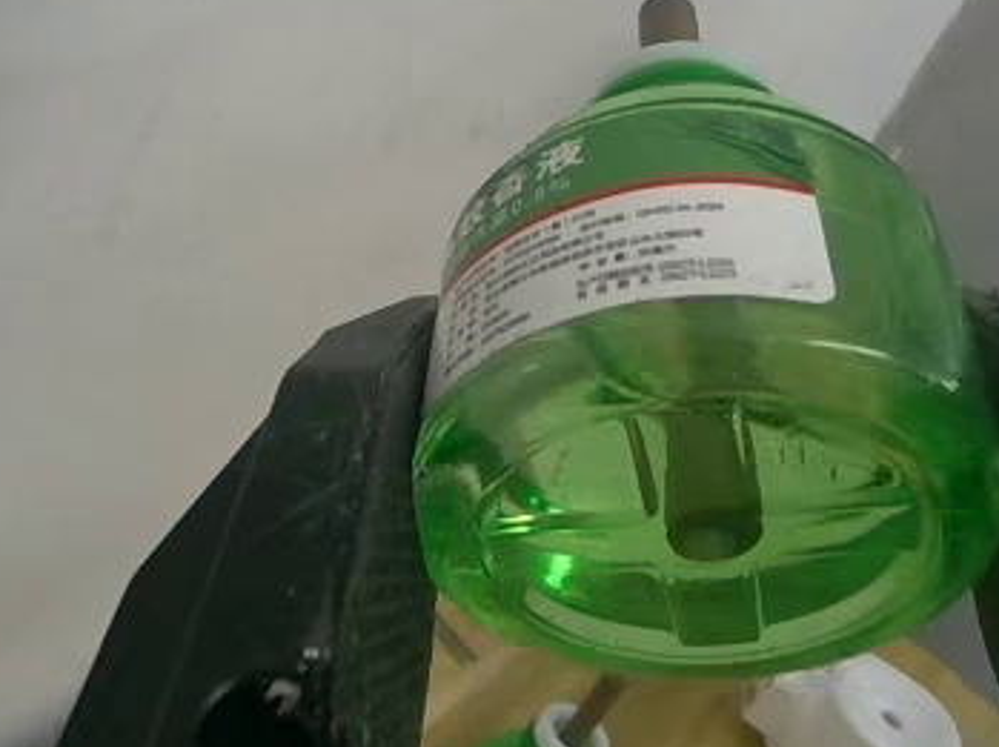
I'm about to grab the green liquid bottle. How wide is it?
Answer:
3.9 cm
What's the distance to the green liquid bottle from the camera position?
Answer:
7.2 cm
